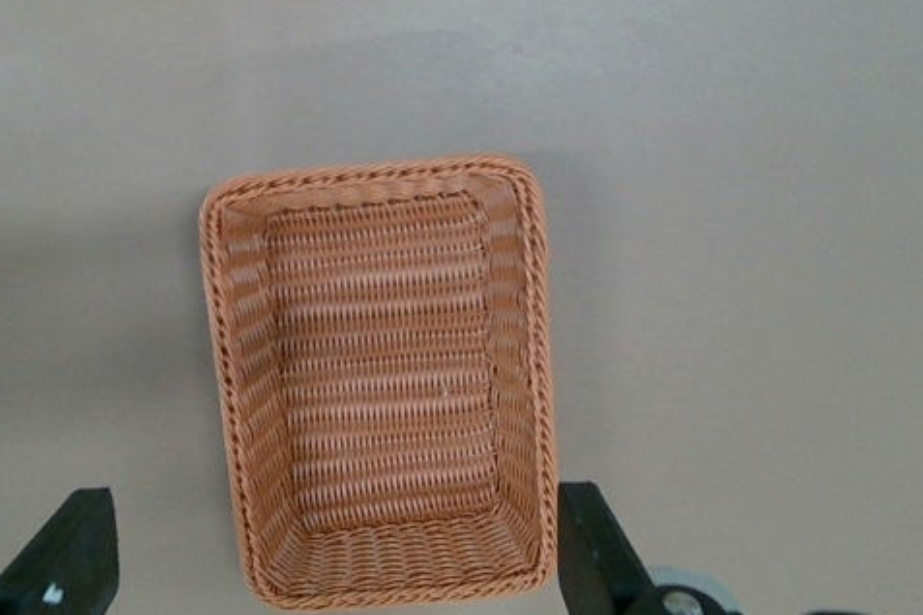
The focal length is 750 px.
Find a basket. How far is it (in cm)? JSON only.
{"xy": [376, 291], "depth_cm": 59.1}
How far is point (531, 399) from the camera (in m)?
0.548
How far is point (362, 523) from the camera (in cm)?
61.7
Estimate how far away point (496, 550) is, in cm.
58.0
